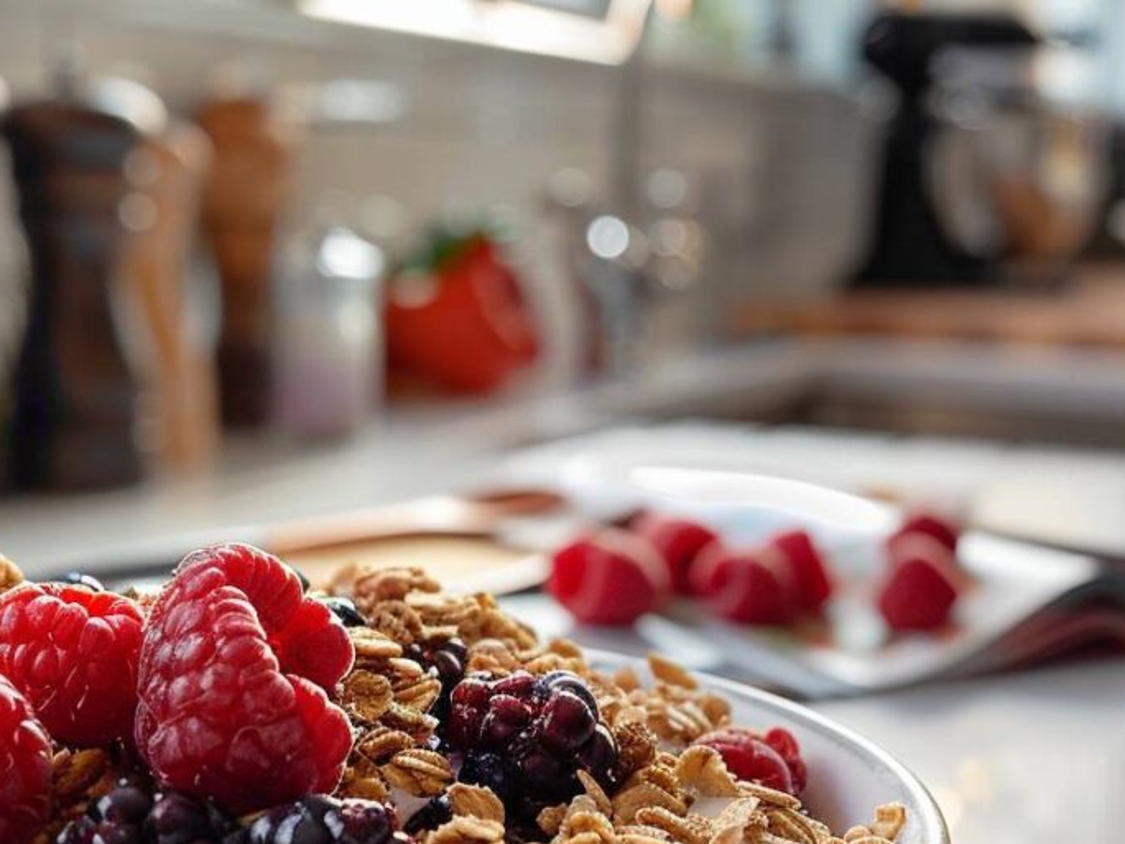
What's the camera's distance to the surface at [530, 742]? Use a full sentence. The photo places the surface at [530, 742] at a depth of 36.3 centimetres.
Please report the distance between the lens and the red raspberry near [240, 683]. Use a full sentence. The red raspberry near [240, 683] has a depth from the camera of 33.6 centimetres.
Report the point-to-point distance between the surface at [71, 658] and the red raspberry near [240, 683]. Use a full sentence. The direct distance between the surface at [71, 658] and the red raspberry near [240, 683] works out to 2.4 centimetres.
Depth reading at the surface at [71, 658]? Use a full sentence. From where the picture was taken, the surface at [71, 658] is about 35.1 centimetres away.
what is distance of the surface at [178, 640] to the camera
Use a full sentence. Measured from the camera, the surface at [178, 640] is 34.2 centimetres away.
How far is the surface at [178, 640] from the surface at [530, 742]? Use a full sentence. Measured point to point, the surface at [178, 640] and the surface at [530, 742] are 4.4 centimetres apart.
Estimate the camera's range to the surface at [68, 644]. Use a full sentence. The surface at [68, 644] lies at roughly 35.1 centimetres from the camera.
